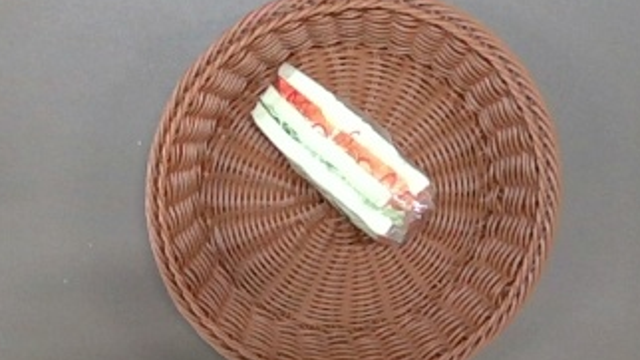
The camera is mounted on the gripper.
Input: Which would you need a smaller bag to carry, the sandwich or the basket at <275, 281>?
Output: the sandwich
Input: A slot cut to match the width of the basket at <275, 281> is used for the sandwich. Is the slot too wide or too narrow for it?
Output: too wide
